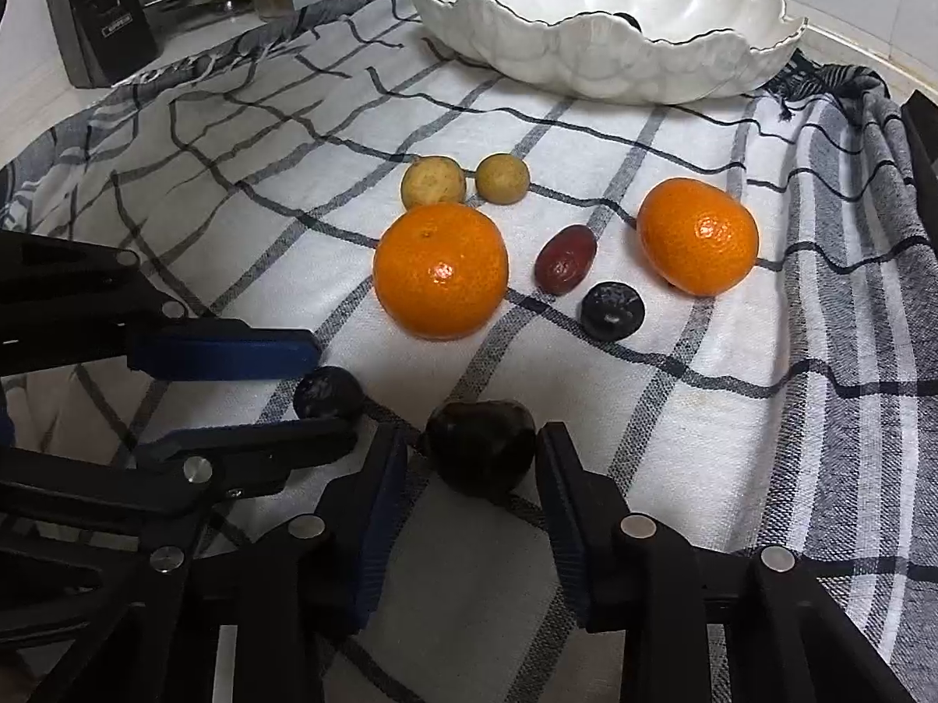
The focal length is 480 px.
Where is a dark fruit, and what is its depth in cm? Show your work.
Position in the image: (478, 447)
Opposite edges: (477, 402), (477, 496)
Apparent span = 496 − 402 = 94 px
True span ≈ 2.5 cm
Distance = focal length × true span ÷ apparent span = 480 × 2.5 ÷ 94 = 12.8 cm
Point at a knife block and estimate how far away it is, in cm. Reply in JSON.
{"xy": [102, 29], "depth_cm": 35.5}
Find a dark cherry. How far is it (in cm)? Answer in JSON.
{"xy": [327, 391], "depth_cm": 13.6}
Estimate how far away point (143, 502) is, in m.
0.08
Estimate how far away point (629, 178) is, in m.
0.21
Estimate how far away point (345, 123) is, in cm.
25.6
